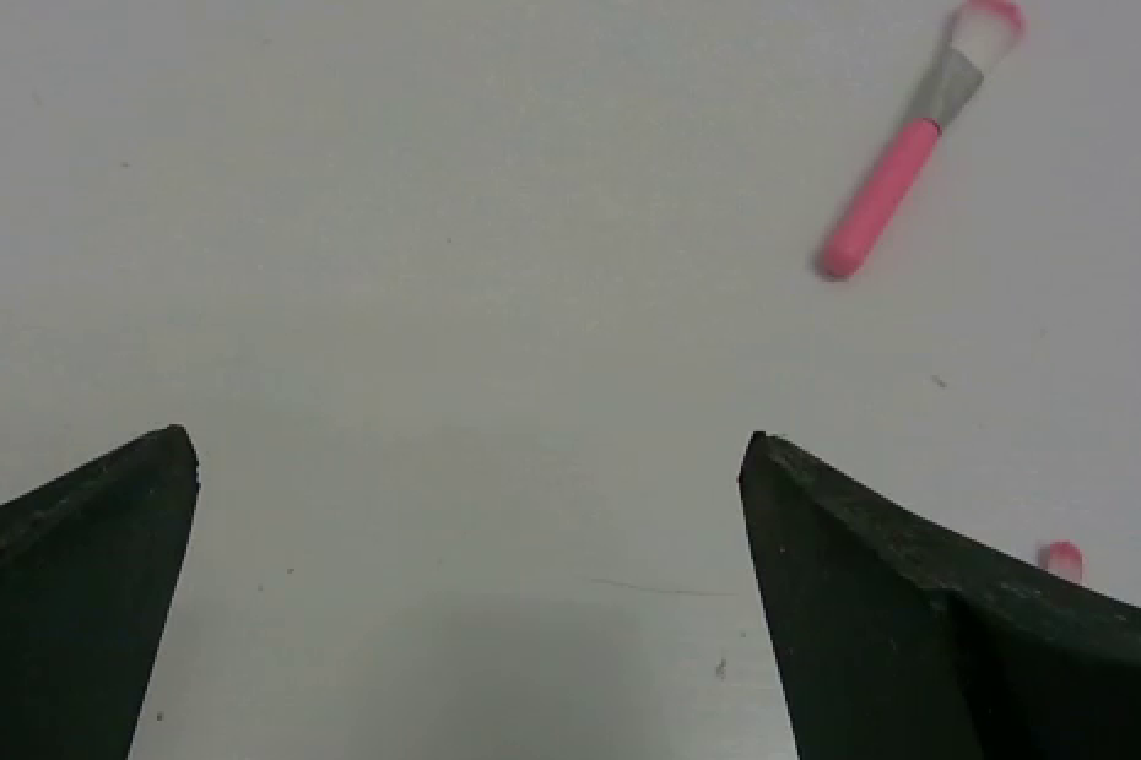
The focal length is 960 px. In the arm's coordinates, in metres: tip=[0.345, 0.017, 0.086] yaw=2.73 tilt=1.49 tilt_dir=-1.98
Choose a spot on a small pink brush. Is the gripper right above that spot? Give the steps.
Small pink brush: at (987, 25)
Where the gripper would land: (495, 626)
Offset right in the image ≈ 0.160 m
Offset up in the image ≈ 0.184 m
Image right, in the arm's axes = (cos(yaw), sin(yaw)) = (cos(2.73), sin(2.73)) = (-0.916, 0.400)
Image up, in the arm's axes = (-sin(yaw), cos(yaw)) = (-0.400, -0.916)
Move = offset right × image right + offset up × image up = 0.160 × (-0.916, 0.400) + 0.184 × (-0.400, -0.916) = (-0.220, -0.105) m
New position = tip + move = (0.345, 0.017) + (-0.220, -0.105) = (0.125, -0.088) m
Distance to move = √((-0.220)² + (-0.105)²) = 0.244 m
Lined up (within 0.02 m)? 0.244 ≥ 0.02, so no
